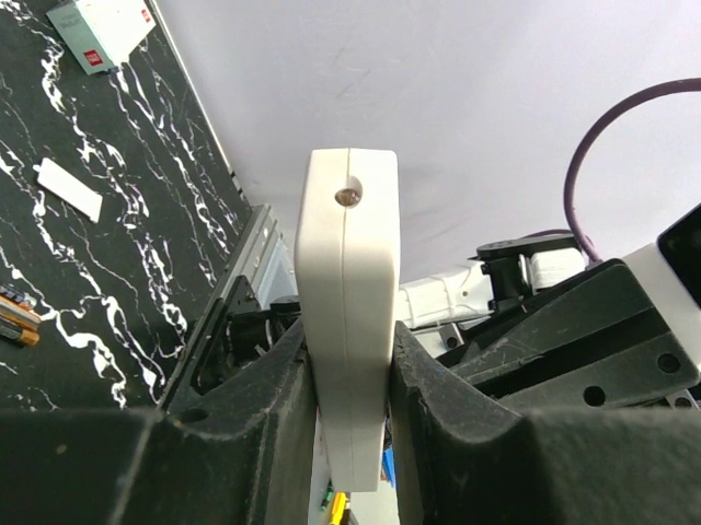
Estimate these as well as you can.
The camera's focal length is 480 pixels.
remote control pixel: column 347, row 275
